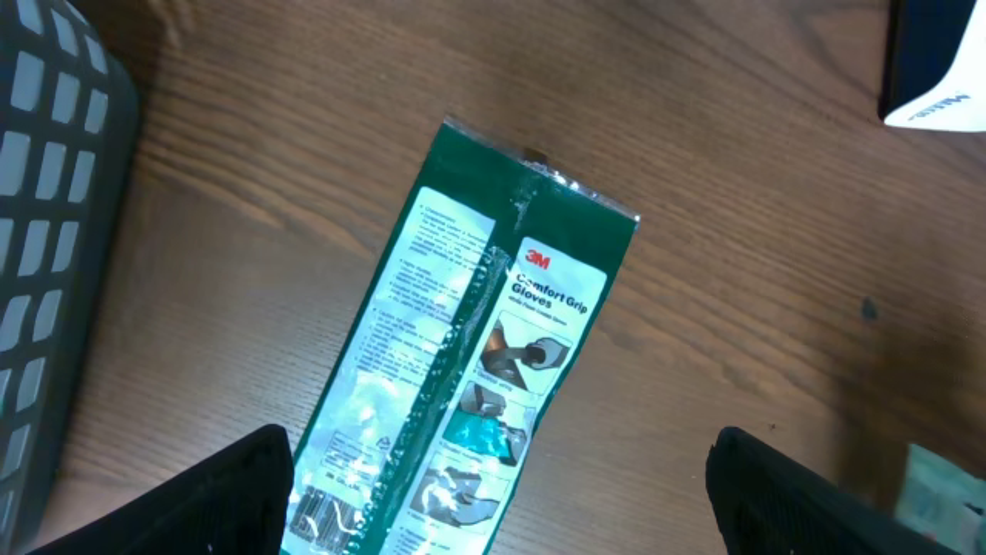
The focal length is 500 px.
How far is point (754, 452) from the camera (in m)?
0.081
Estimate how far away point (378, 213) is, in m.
0.313
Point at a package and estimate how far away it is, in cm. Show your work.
Pixel: (501, 259)
Edges: (352, 331), (541, 417)
Span in pixels = √((541 - 352)² + (417 - 331)²) = 208 px
Real span ≈ 12.8 cm
Distance from the camera = focal length × real span / span in pixels = 500 × 12.8 / 208 = 30.8 cm
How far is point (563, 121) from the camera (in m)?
0.319
